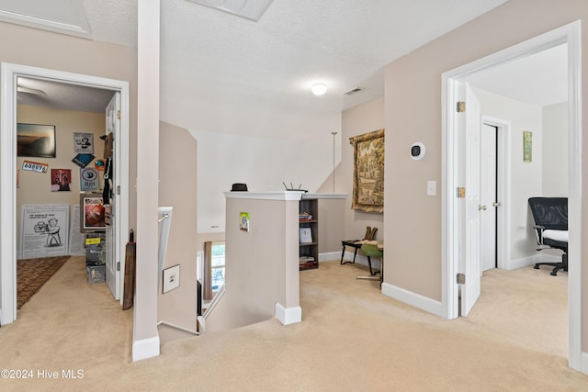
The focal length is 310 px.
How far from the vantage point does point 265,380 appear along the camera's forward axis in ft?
5.46

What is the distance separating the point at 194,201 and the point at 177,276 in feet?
3.17

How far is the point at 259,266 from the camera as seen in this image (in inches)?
120

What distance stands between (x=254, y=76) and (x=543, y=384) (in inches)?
135

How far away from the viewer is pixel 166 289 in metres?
3.52

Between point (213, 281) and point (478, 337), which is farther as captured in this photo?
point (213, 281)

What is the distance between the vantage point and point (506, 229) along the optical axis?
4.26m

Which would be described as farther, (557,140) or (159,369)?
(557,140)

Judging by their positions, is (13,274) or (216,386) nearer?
(216,386)

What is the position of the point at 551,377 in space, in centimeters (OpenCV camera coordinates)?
(143, 101, 170)

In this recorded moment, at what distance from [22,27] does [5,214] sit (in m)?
1.47

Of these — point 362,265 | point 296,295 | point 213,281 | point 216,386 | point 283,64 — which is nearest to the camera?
point 216,386

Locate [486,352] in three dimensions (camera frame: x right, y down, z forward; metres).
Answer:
(1.24, 1.01, 1.97)

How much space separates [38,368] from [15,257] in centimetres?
110

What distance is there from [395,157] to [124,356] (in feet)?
8.82

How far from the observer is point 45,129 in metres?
4.59

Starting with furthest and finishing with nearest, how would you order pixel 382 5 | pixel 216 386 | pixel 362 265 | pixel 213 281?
pixel 213 281, pixel 362 265, pixel 382 5, pixel 216 386

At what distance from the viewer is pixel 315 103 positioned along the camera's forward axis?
14.3ft

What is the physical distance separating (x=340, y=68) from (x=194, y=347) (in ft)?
9.31

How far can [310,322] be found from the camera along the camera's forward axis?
2.43 meters

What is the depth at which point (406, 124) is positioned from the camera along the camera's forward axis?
2881 millimetres

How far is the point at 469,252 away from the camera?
8.68 ft

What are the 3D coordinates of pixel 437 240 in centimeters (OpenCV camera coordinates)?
(122, 37, 260)
